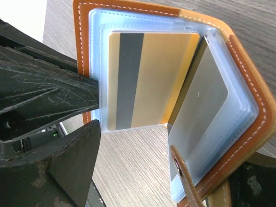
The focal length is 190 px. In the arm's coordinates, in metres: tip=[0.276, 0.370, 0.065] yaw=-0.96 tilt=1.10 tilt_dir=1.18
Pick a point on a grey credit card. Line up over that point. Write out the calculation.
Grey credit card: pixel (201, 107)
Where the gripper would land: (146, 124)
Gap right in the image: about 0.058 m
Gap up in the image: about 0.017 m
Image right, in the arm's axes = (cos(yaw), sin(yaw)) = (cos(-0.96), sin(-0.96)) = (0.574, -0.819)
Image up, in the arm's axes = (-sin(yaw), cos(yaw)) = (0.819, 0.574)
Move = gap right * image right + gap up * image up = 0.058 * (0.574, -0.819) + 0.017 * (0.819, 0.574) = (0.047, -0.038) m
New position = tip + move = (0.276, 0.370) + (0.047, -0.038) = (0.323, 0.332) m
Distance to move = sqrt(0.047^2 + (-0.038)^2) = 0.060 m
Lined up to begin with (within 0.02 m)? 0.060 >= 0.02, so no
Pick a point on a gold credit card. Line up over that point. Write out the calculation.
Gold credit card: pixel (156, 82)
Where the gripper would land: (146, 124)
Gap right in the image: about 0.024 m
Gap up in the image: about 0.032 m
Image right, in the arm's axes = (cos(yaw), sin(yaw)) = (cos(-0.96), sin(-0.96)) = (0.574, -0.819)
Image up, in the arm's axes = (-sin(yaw), cos(yaw)) = (0.819, 0.574)
Move = gap right * image right + gap up * image up = 0.024 * (0.574, -0.819) + 0.032 * (0.819, 0.574) = (0.040, -0.001) m
New position = tip + move = (0.276, 0.370) + (0.040, -0.001) = (0.316, 0.369) m
Distance to move = sqrt(0.040^2 + (-0.001)^2) = 0.040 m
Lined up to begin with (within 0.02 m)? 0.040 >= 0.02, so no
